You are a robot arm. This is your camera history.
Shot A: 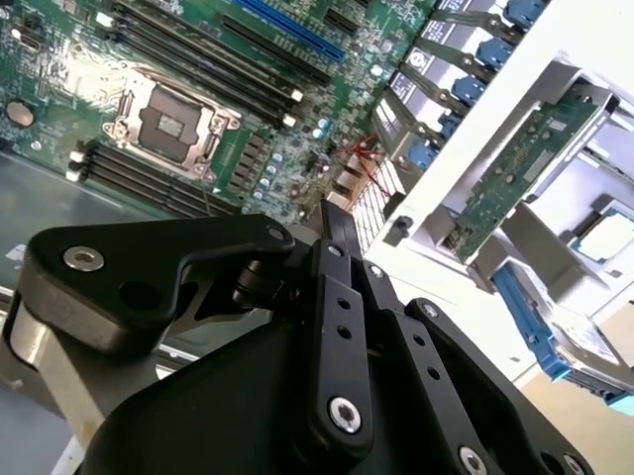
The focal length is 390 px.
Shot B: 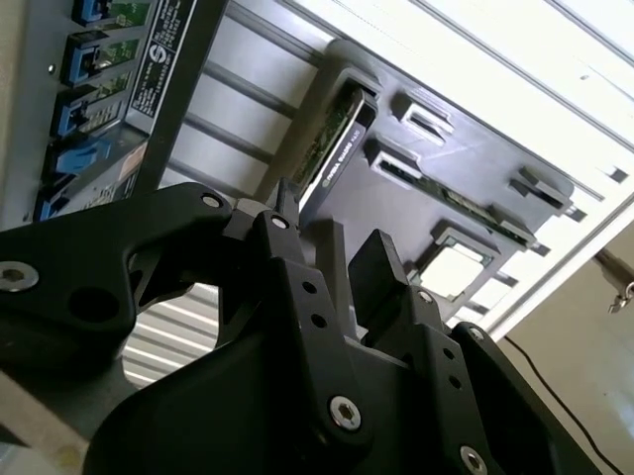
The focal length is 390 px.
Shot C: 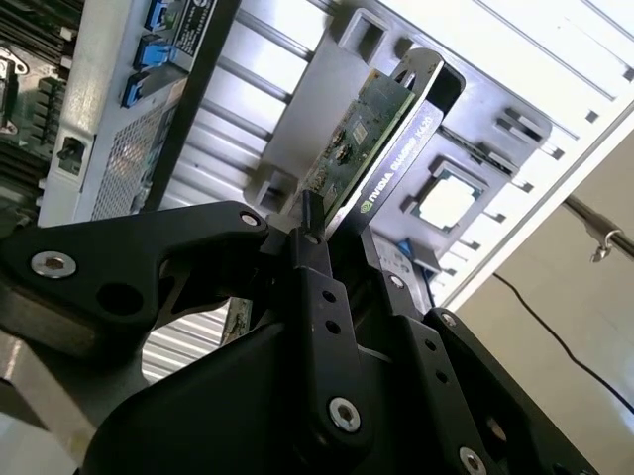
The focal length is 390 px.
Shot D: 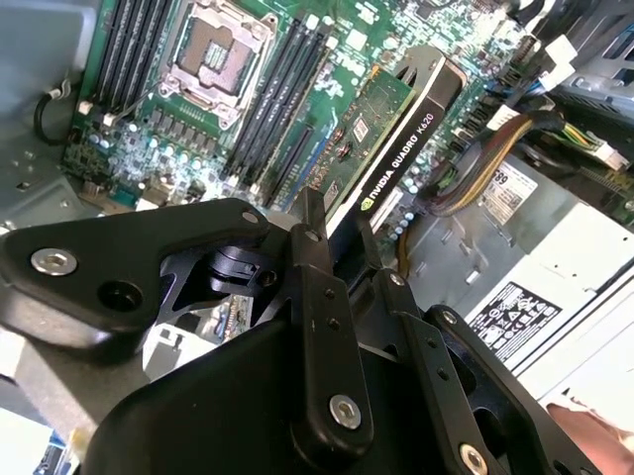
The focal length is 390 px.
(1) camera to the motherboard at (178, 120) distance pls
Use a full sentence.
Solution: The motherboard at (178, 120) appears at a camera distance of 34.5 centimetres.
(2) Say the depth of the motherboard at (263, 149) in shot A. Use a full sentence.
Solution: The depth of the motherboard at (263, 149) in shot A is 34.0 centimetres.
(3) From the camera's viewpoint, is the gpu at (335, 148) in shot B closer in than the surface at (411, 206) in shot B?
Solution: yes
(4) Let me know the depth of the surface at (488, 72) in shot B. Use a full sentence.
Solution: Looking through the camera, the surface at (488, 72) in shot B is about 26.4 centimetres away.
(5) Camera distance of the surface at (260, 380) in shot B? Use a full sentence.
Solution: The estimated depth of the surface at (260, 380) in shot B from the camera is 6.9 centimetres.
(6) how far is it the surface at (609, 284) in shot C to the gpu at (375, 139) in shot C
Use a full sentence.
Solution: Going straight from the surface at (609, 284) in shot C to the gpu at (375, 139) in shot C covers 182.1 centimetres.
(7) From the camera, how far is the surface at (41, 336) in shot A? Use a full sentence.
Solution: The z-distance from the camera to the surface at (41, 336) in shot A is 6.8 centimetres.
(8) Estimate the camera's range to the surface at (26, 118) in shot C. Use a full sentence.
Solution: Seen from the camera, the surface at (26, 118) in shot C lies at a depth of 32.9 centimetres.
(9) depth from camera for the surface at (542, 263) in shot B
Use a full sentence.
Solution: From where the picture was taken, the surface at (542, 263) in shot B is about 34.6 centimetres away.
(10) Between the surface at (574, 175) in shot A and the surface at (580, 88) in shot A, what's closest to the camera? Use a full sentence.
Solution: Weighing the surface at (574, 175) in shot A against the surface at (580, 88) in shot A for camera distance, the nearer is the surface at (580, 88) in shot A.
